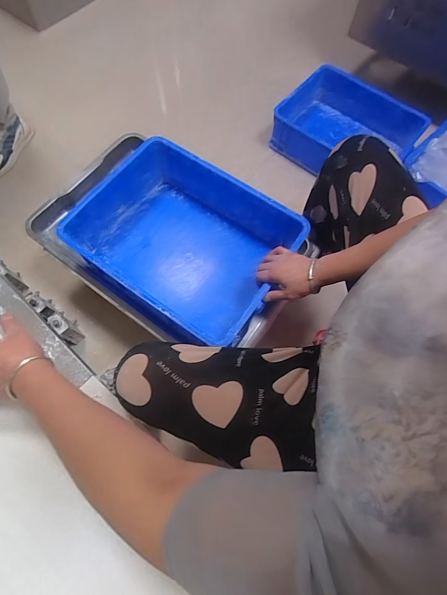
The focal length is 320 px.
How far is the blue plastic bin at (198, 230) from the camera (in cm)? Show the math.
Edge pixels: (75, 204), (262, 310)
Real size ≈ 47.7 cm
Apparent size = √((262 − 75)² + (310 − 204)²) = 215 px
Depth = focal length × real size / apparent size = 320 × 47.7 / 215 = 71.0 cm
